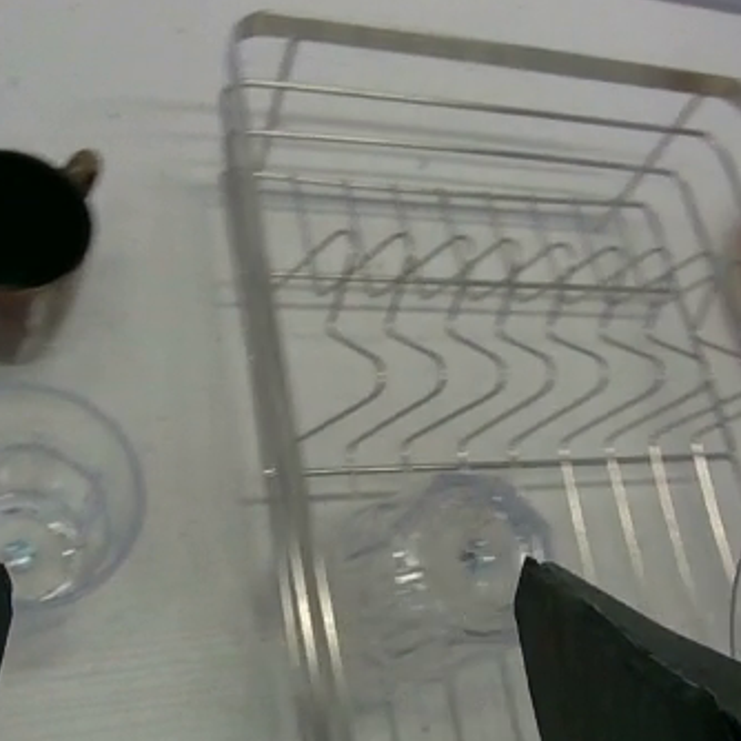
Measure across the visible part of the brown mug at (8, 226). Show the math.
Physical span ≈ 8.9 cm
Edges: (5, 360), (10, 152)
Apparent span = √((10 − 5)² + (360 − 152)²) = 208 px
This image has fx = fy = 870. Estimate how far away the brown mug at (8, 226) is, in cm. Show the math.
Distance from the camera = focal length × physical span ÷ apparent span = 870 × 8.9 ÷ 208 = 37.2 cm
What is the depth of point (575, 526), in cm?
46.8
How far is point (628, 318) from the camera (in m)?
0.535
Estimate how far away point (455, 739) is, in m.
0.406
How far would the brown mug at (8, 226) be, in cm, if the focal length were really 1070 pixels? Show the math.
Distance from the camera = focal length × physical span ÷ apparent span = 1070 × 8.9 ÷ 208 = 45.8 cm
